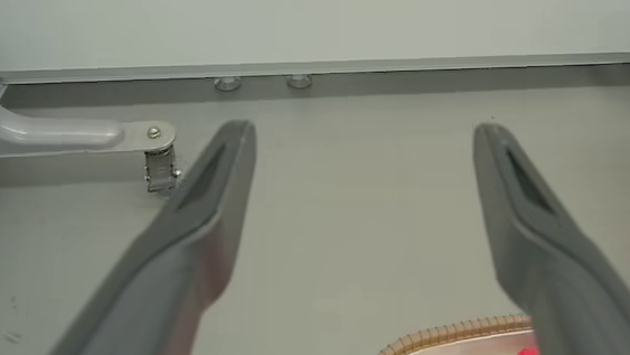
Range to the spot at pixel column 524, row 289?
93 mm.
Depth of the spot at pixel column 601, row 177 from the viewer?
768 mm.
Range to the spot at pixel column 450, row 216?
721 mm.
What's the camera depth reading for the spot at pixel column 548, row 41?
807 mm.
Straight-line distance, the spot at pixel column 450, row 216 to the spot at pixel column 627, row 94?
449 mm.
